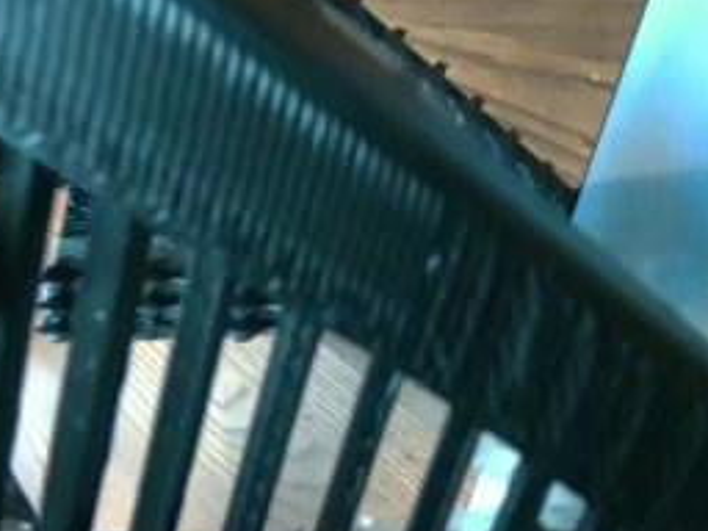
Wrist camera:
Input: what's the gap in depth from point (233, 250) to point (607, 170)
(in centimetres)
Output: 6.5 cm.
Input: what's the gap in depth from point (554, 488) to point (623, 20)
(in centimetres)
Output: 17.1 cm.
Input: what's the gap in depth from point (676, 521) to point (609, 15)
(in centimetres)
Output: 17.6 cm.
Input: Estimate how far from the lens point (424, 37) is. (in centimetres)
Output: 28.5 cm.
